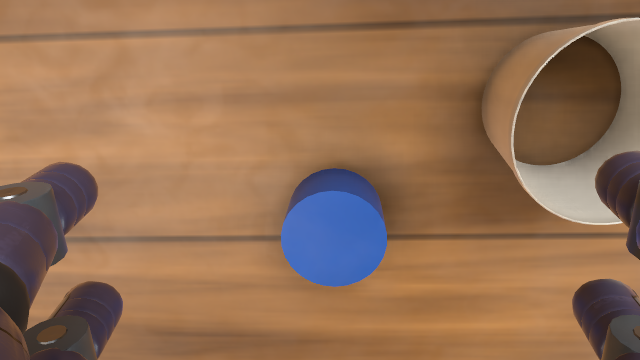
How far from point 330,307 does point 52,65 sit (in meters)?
0.250

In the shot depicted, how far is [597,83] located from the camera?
278 mm

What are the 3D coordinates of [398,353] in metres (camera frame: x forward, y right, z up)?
(0.351, 0.060, -0.133)

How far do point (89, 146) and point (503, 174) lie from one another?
27.6 centimetres

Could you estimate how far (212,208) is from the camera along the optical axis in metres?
0.319

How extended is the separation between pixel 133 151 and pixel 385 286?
0.200m

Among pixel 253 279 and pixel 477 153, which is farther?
pixel 253 279

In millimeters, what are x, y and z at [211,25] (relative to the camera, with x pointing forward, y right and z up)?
(278, -66, 94)

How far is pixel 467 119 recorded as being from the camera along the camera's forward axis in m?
0.289

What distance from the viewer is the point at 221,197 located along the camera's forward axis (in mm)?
315

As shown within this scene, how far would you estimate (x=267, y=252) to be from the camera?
0.328 metres

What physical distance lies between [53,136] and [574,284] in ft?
1.227

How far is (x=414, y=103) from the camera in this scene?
0.943ft

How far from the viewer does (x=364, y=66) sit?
0.924 ft

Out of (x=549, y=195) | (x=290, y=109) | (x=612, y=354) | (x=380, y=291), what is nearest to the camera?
(x=612, y=354)

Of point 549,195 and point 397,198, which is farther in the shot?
point 397,198

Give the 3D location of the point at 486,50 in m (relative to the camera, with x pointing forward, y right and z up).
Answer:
(0.275, 0.100, 0.078)

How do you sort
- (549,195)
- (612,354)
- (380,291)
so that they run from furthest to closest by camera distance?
(380,291) > (549,195) > (612,354)

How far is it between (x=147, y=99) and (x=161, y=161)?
4.2 cm

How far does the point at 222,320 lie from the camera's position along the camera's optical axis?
13.75 inches

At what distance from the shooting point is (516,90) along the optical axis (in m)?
0.221

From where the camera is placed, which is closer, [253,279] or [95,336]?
[95,336]

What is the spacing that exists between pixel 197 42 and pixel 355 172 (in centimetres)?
12.9
